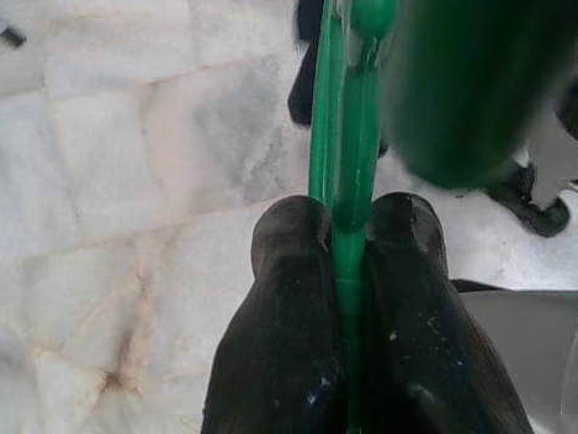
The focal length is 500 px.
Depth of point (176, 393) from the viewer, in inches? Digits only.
30.2
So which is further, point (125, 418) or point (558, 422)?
point (125, 418)
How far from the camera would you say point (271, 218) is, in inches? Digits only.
3.6
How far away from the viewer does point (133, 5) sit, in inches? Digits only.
34.2
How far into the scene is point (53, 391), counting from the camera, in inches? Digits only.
30.6
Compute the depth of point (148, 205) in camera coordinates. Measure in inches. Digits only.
32.0
